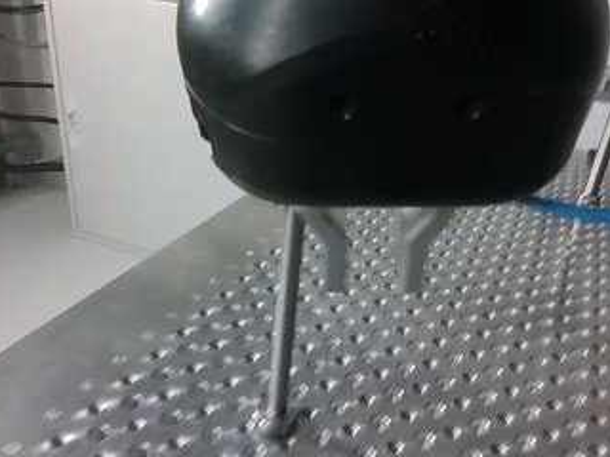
Comparing the post near (286,322) with the point at (63,48), the object at greater depth is the point at (63,48).
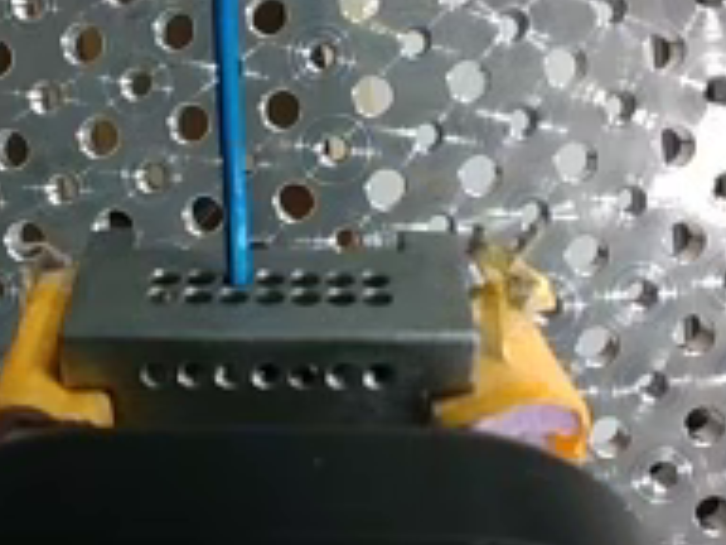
Comparing the point at (463,516) with the dark multi-hole connector near (262,319), the object at greater depth is the dark multi-hole connector near (262,319).
